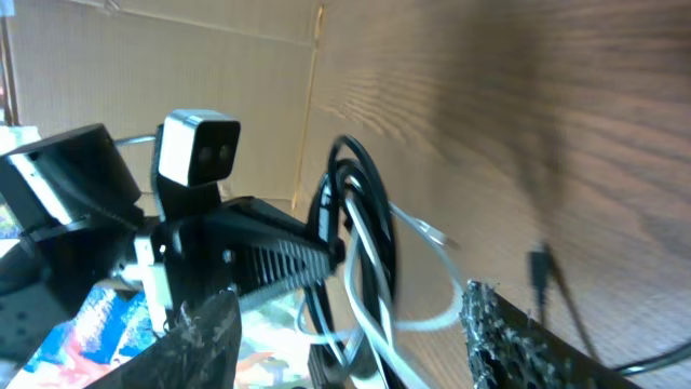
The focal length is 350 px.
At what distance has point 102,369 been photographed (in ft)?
3.037

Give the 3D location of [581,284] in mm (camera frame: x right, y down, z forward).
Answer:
(128, 49, 186)

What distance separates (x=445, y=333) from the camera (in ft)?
0.968

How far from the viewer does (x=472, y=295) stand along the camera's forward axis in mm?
91

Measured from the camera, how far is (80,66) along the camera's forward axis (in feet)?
2.281

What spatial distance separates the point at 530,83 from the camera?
22.5 cm

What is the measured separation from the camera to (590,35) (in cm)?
18.9

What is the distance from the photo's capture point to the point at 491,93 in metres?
0.259

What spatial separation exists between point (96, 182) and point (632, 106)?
1.022 feet

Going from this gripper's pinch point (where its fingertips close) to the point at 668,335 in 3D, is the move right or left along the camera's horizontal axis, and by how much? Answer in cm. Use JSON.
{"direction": "right", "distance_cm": 14.0}

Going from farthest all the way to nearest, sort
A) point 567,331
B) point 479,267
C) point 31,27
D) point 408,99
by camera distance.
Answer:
point 31,27
point 408,99
point 479,267
point 567,331

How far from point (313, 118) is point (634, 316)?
700 mm

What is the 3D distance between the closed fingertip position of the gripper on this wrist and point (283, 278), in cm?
11.4

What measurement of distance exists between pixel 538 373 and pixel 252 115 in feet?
2.686

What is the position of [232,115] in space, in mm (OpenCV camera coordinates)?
(-251, -178, 800)

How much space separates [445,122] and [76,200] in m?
0.287

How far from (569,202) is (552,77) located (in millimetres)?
77

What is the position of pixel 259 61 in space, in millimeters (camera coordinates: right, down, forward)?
(-185, -295, 782)

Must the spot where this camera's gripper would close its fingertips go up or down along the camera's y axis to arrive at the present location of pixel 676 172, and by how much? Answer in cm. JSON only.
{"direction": "up", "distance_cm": 4.4}

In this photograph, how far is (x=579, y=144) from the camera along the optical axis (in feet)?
0.629

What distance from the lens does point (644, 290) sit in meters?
0.158

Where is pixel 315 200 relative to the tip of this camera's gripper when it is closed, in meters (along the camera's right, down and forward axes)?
(-0.015, -0.031, 0.104)

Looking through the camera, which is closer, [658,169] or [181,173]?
[658,169]

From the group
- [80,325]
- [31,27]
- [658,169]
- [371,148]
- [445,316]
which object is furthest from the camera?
[80,325]

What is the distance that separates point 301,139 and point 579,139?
2.354ft

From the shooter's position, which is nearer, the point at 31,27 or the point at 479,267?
the point at 479,267
